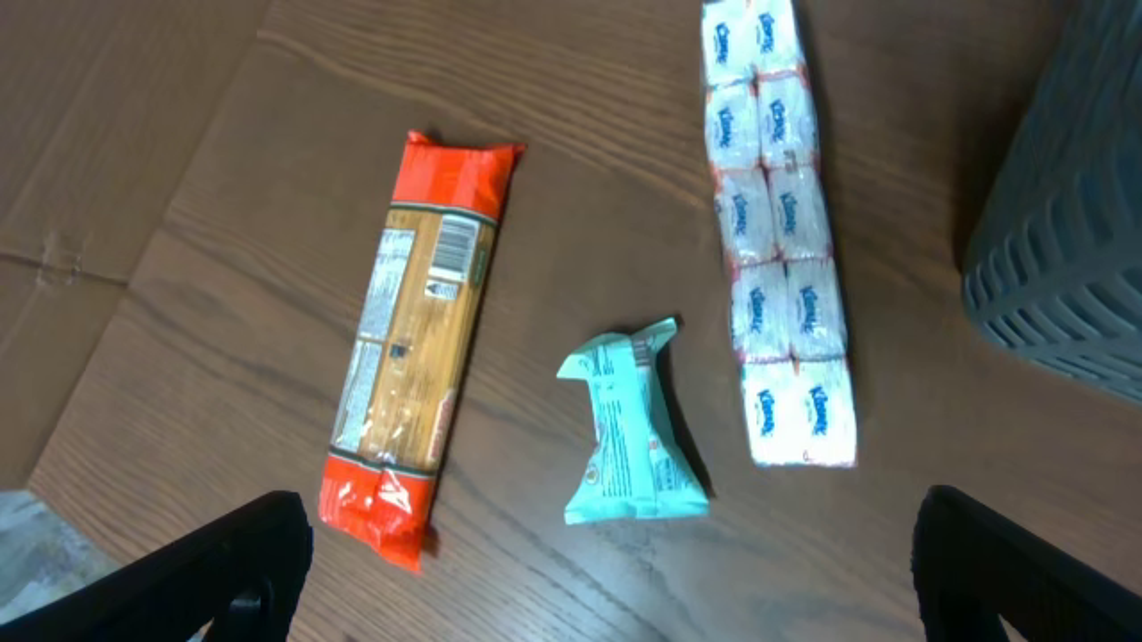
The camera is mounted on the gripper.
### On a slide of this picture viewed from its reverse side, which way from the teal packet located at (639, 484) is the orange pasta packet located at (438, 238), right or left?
right

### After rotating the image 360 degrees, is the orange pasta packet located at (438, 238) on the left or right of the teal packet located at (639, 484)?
left

